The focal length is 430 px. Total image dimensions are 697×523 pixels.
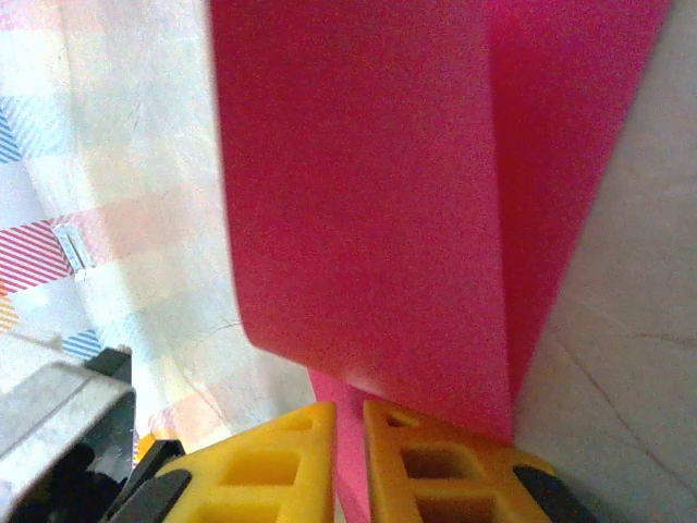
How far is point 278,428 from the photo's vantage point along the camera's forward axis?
0.254 ft

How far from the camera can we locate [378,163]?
66 millimetres

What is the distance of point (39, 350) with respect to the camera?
115mm

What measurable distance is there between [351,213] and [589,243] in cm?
3.7

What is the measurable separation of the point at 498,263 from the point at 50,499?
4.43 inches

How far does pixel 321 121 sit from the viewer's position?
7.2 centimetres

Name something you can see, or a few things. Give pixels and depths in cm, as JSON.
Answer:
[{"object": "paper plane", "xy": [370, 186], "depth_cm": 6.9}]

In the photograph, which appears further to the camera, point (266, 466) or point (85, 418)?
point (85, 418)

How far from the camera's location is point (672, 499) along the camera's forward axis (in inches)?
2.02

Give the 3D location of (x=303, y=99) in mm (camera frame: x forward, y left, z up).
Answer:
(74, 7, 28)

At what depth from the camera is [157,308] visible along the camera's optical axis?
0.758ft

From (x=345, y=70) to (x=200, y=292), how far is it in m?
0.121

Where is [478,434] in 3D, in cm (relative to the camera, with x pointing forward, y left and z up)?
(7.3, -2.3, -2.9)

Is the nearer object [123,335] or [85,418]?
[85,418]

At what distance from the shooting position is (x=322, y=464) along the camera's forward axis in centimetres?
6.6

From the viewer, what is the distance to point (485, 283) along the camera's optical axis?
5.9 centimetres

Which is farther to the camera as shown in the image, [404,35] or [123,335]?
[123,335]
